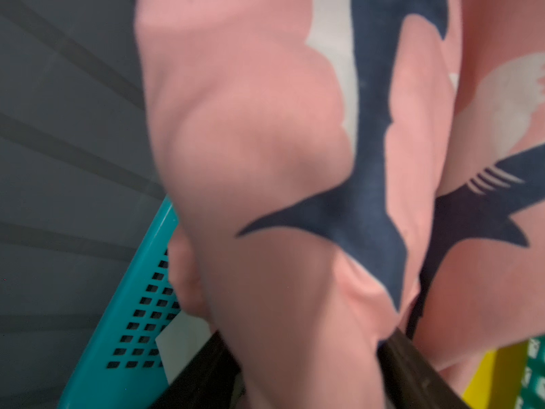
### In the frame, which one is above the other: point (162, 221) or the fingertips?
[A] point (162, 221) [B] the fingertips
A

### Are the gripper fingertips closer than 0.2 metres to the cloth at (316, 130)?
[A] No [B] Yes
B

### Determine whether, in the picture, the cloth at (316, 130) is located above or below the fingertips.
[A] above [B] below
A

